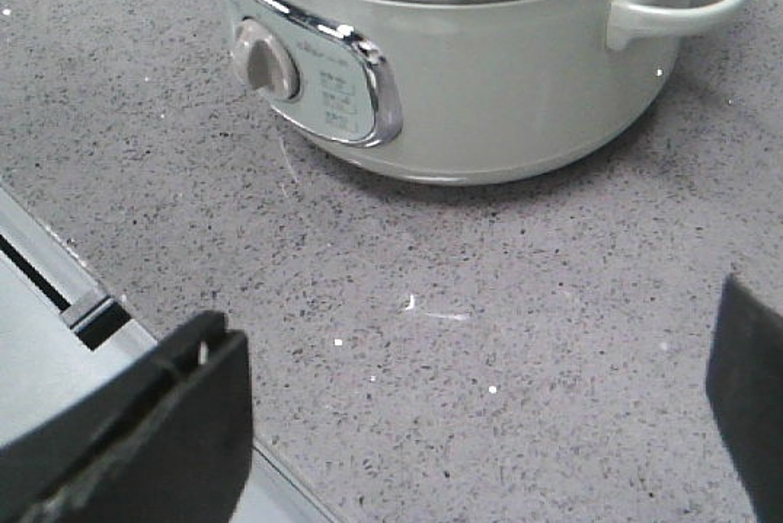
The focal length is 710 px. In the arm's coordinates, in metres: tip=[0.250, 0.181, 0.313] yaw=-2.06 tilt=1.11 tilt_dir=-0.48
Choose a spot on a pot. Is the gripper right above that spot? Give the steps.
Pot: pixel (451, 82)
Where the gripper would land: below the image
Error right in the image ≈ -0.010 m
Error up in the image ≈ 0.172 m
Image right, in the arm's axes = (cos(yaw), sin(yaw)) = (cos(-2.06), sin(-2.06)) = (-0.470, -0.883)
Image up, in the arm's axes = (-sin(yaw), cos(yaw)) = (0.883, -0.470)
Move = error right × image right + error up × image up = -0.010 × (-0.470, -0.883) + 0.172 × (0.883, -0.470) = (0.157, -0.072) m
New position = tip + move = (0.250, 0.181) + (0.157, -0.072) = (0.407, 0.109) m
Distance to move = √(0.157² + (-0.072)²) = 0.173 m
Lined up (within 0.02 m)? 0.173 ≥ 0.02, so no
